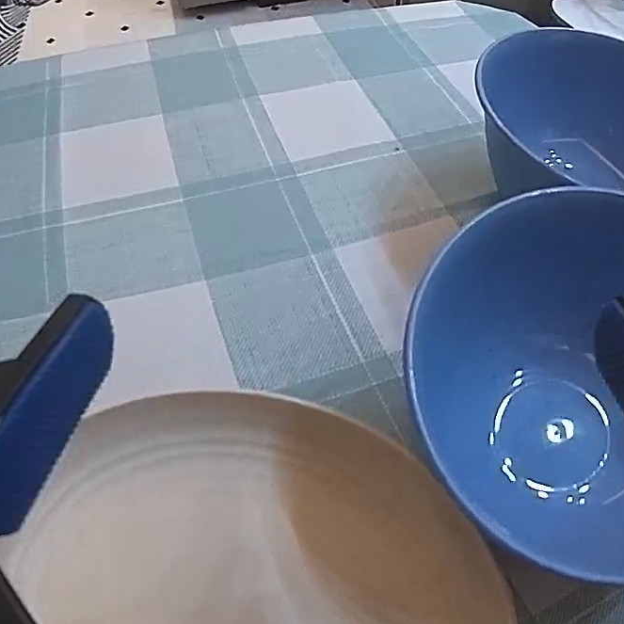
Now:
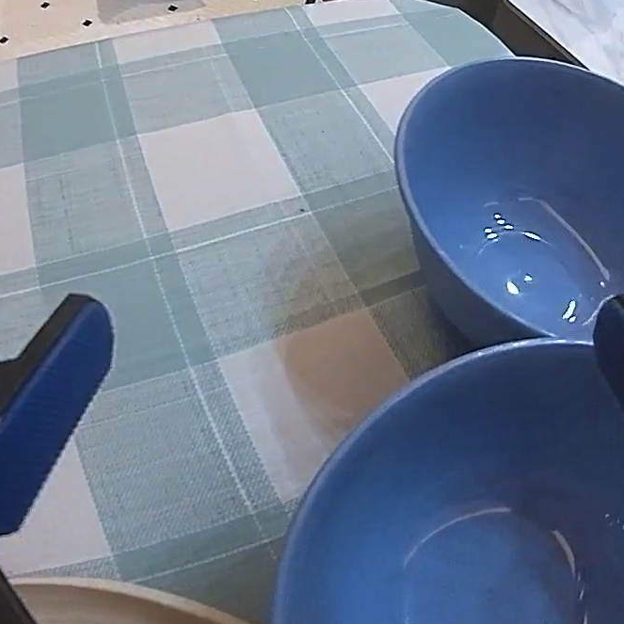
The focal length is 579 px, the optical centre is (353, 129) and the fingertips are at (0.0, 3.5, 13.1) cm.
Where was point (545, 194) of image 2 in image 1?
[591, 136]
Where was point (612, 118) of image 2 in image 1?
out of view
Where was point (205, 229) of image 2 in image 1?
[320, 160]
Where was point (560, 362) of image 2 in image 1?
[599, 207]
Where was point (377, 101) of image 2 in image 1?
[453, 76]
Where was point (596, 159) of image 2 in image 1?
out of view
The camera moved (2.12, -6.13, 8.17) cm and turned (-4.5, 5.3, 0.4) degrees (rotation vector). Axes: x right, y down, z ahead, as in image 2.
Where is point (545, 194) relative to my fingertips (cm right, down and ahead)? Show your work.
Match in image 1: (591, 136)
Lens distortion: large, but it mostly cancels out here
With the camera's turn undone = (591, 136) rotated by (4.5, -5.3, -0.4) degrees = (531, 90)
Disparity in y = 90 - 194 = -104 px
Pixels from centre = 90 - 129 = -39 px
Depth = (focal length * move down - pixels from centre * move ahead) / disparity = (579 * (-6.13) - (-39) * 8.17) / (-104) = (-3549.27 - (-318.63)) / (-104) = -3230.64 / (-104) = 31.1 cm
Right of the camera: about 10.8 cm
Down from the camera: about 3.6 cm
Offset = (right, down, depth) - fingertips = (10.8, 3.6, 31.1) - (0.0, 3.5, 13.1) = (10.8, 0.1, 18.0) cm
Between the fingers? no
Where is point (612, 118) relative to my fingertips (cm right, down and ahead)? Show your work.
Match in image 1: out of view, so can't triangulate
Depth: about 29.0 cm
Right of the camera: about 14.0 cm
Down from the camera: about -0.6 cm
Offset = (right, down, depth) - fingertips = (14.0, -0.6, 29.0) - (0.0, 3.5, 13.1) = (14.0, -4.1, 15.9) cm
Between the fingers? no
